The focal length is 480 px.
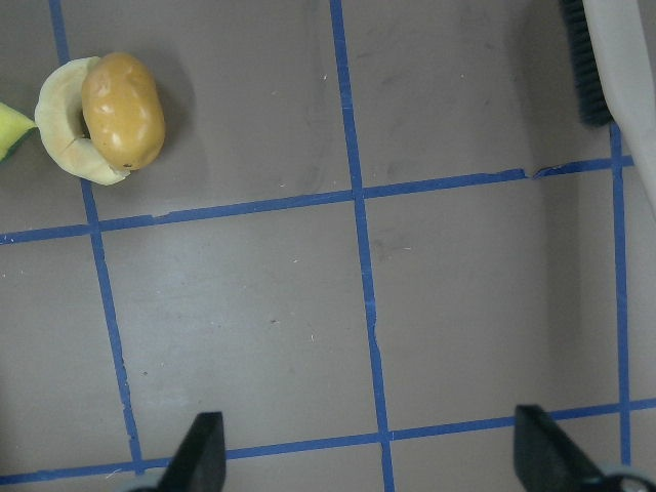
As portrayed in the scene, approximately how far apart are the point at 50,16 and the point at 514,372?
533mm

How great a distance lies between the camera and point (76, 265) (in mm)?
442

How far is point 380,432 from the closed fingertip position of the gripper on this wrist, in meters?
0.333

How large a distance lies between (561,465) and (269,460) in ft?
1.334

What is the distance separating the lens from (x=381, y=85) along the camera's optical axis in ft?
1.378

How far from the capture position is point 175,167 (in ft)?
1.412

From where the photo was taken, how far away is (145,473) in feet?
1.548

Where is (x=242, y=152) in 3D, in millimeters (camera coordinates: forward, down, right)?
(428, -86, -78)

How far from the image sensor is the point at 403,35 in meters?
0.414

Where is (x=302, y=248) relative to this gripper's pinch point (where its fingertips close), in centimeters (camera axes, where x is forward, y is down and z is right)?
(28.0, -5.7, -3.7)

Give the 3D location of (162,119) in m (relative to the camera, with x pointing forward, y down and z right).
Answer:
(0.395, -0.106, -0.138)

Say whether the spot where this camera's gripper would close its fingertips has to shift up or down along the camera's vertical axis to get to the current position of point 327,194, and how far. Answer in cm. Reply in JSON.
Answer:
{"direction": "up", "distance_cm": 10.6}

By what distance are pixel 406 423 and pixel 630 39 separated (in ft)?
1.260

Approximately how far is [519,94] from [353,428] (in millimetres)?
349

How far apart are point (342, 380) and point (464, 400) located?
0.121 metres

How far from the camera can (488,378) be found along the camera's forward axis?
461 mm

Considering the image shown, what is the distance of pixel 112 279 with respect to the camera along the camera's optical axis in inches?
17.49

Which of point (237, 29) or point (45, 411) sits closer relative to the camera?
point (237, 29)

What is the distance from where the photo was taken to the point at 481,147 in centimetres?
42.9

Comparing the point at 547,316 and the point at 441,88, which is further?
the point at 547,316

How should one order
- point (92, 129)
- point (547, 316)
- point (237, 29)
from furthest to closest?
point (547, 316), point (237, 29), point (92, 129)

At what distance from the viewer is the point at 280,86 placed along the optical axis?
1.377 ft

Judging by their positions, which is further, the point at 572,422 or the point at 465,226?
the point at 572,422

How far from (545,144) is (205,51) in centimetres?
31.3

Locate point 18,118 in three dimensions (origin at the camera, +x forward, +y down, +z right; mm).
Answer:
(395, -108, -259)

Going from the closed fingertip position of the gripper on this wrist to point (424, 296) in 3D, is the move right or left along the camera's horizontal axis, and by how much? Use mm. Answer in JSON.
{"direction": "right", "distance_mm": 78}

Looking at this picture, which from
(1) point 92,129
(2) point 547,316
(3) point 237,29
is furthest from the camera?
(2) point 547,316
